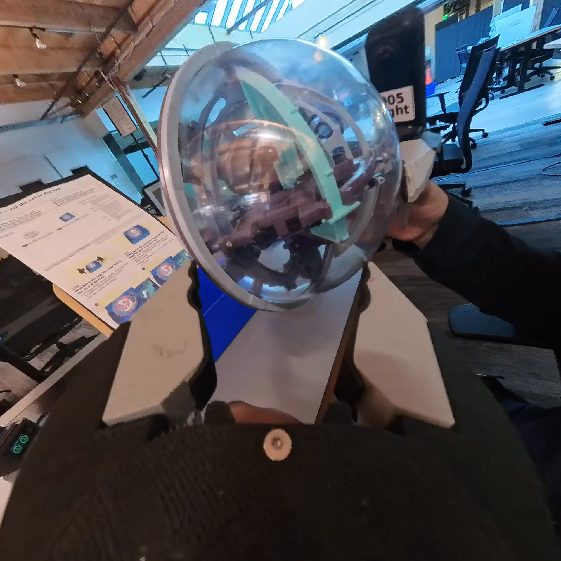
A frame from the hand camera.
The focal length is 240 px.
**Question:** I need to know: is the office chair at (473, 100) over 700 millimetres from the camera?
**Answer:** yes

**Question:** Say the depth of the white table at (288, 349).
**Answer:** 425 millimetres

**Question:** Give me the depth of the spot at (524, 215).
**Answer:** 1636 millimetres

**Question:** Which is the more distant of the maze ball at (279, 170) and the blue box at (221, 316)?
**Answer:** the blue box

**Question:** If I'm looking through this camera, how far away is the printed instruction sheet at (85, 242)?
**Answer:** 565 millimetres

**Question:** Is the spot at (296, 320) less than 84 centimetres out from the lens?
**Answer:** yes

